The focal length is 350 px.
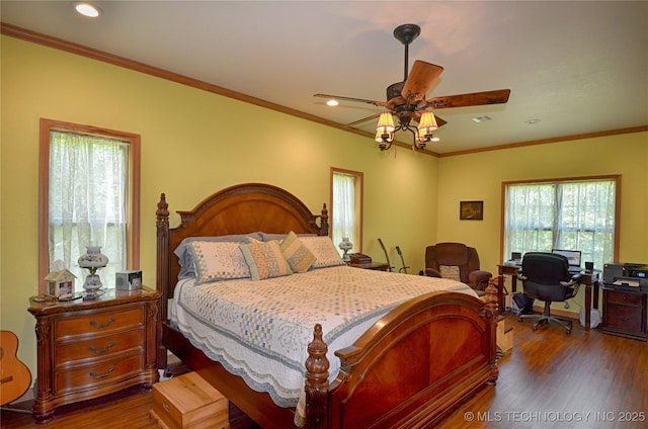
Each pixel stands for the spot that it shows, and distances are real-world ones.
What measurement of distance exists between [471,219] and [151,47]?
561 cm

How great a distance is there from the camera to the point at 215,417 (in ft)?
7.03

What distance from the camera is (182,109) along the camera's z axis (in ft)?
11.1

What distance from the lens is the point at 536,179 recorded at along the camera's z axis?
18.2ft

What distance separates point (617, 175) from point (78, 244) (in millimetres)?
6465

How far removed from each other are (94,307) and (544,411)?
3386mm

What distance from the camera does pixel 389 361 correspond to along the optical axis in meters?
1.99

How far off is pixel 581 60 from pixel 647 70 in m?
0.70

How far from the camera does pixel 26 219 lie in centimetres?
258

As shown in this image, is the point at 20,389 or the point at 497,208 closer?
the point at 20,389

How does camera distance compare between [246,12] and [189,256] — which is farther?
[189,256]

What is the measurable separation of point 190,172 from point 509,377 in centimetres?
355

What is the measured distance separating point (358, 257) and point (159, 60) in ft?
10.2

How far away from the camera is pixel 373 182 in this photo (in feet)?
17.9

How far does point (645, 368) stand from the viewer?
333 centimetres

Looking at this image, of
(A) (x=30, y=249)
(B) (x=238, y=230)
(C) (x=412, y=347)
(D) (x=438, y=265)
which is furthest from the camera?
(D) (x=438, y=265)

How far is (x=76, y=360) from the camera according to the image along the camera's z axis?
2453 mm

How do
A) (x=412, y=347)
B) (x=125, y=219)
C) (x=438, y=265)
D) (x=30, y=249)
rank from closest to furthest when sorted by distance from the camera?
(x=412, y=347) → (x=30, y=249) → (x=125, y=219) → (x=438, y=265)

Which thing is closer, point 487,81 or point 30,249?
point 30,249

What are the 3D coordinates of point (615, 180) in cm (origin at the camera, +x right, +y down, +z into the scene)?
(408, -48, 487)

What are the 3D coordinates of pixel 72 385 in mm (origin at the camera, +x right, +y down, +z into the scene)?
(-1765, 1204, 2436)

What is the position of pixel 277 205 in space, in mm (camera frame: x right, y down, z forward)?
(-538, -101, 4055)

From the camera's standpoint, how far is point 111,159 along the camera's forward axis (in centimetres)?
304
